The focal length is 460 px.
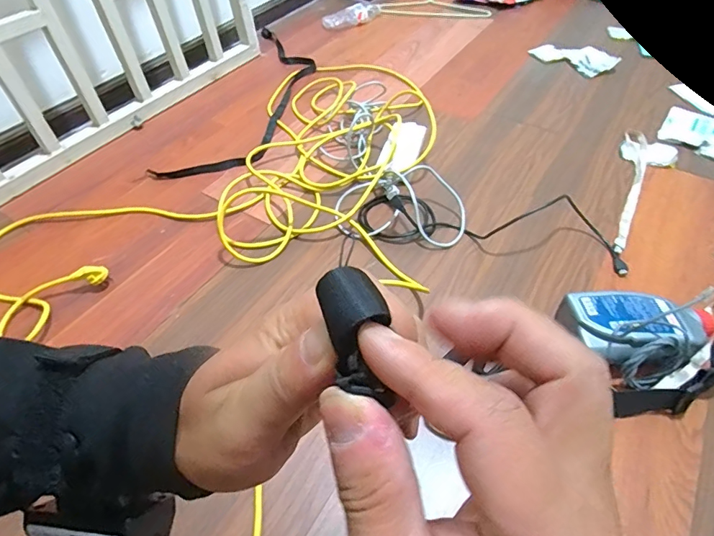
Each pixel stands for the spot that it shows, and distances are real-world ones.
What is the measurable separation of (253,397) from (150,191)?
0.907m

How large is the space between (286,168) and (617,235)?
0.679 metres

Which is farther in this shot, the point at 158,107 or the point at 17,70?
the point at 158,107

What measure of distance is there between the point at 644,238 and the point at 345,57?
0.933m

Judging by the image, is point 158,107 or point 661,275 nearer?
point 661,275

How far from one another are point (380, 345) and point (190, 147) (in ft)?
3.359

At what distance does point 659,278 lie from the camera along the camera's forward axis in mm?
796

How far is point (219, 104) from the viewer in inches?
45.20

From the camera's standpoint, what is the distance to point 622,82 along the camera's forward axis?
1.240m

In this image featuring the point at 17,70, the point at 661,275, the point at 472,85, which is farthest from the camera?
the point at 472,85

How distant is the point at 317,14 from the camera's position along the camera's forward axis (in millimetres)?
1542

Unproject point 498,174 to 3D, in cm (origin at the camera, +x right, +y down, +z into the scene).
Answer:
(30.2, -19.9, 97.7)

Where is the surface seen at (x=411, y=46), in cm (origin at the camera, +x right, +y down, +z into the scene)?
(16.2, -66.1, 136.6)

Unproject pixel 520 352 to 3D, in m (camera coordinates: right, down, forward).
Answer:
(0.047, 0.024, 0.131)

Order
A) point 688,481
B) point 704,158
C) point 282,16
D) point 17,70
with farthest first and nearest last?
point 282,16, point 704,158, point 17,70, point 688,481

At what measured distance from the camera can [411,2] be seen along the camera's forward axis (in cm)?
158.8

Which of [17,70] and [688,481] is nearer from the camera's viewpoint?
[688,481]

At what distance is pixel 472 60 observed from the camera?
1.302m

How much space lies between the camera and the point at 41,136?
3.103 feet

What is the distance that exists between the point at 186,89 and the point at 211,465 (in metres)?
1.186

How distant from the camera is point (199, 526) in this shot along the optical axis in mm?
541

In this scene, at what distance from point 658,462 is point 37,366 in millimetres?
692

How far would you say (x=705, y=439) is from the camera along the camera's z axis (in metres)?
0.616
